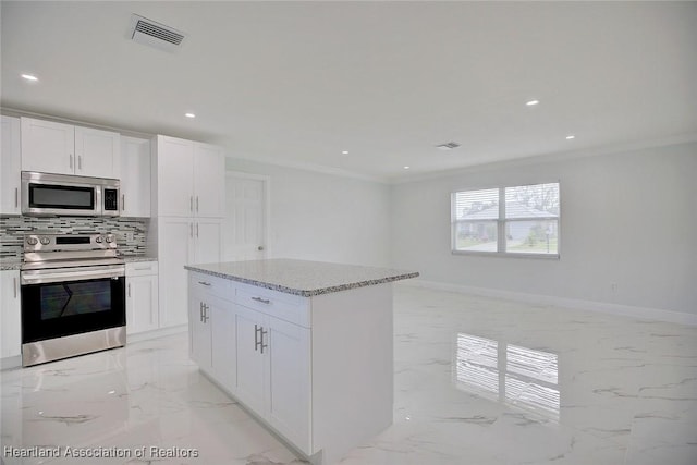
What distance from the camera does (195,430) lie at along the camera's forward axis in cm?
206

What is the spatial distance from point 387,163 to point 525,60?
3648 mm

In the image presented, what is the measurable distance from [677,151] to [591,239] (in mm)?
1446

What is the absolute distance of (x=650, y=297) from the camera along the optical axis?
4.57m

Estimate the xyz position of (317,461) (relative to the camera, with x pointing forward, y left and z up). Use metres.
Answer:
(1.77, 0.16, -1.19)

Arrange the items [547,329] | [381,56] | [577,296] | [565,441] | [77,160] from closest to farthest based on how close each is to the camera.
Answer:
[565,441] → [381,56] → [77,160] → [547,329] → [577,296]

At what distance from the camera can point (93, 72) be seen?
8.34ft

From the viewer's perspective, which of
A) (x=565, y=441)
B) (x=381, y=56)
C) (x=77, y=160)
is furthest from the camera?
(x=77, y=160)

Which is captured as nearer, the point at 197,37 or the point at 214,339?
the point at 197,37

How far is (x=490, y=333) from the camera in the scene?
13.0 ft

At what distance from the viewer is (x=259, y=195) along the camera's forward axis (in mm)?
5383

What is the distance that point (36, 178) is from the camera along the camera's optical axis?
320 centimetres

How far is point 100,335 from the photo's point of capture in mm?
3443

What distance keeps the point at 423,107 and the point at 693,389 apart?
309cm

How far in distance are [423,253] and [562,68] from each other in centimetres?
489

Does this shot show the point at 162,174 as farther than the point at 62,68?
Yes

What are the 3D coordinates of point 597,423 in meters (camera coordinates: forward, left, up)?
(2.11, -1.54, -1.18)

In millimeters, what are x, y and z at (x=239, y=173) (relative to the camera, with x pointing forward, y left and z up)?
(5062, 1622, 871)

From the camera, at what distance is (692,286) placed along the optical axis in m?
4.27

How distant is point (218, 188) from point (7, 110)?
2024 millimetres

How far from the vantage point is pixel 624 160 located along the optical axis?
475cm

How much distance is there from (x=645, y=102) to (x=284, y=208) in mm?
4658

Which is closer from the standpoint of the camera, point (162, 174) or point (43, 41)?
point (43, 41)
